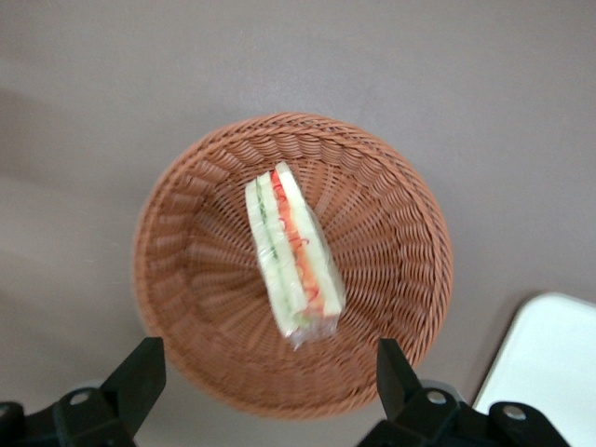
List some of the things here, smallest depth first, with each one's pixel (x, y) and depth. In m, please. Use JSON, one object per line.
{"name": "wrapped sandwich", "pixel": [306, 293], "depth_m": 0.259}
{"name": "brown wicker basket", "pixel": [199, 286], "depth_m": 0.378}
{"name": "white tray", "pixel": [546, 361], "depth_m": 0.394}

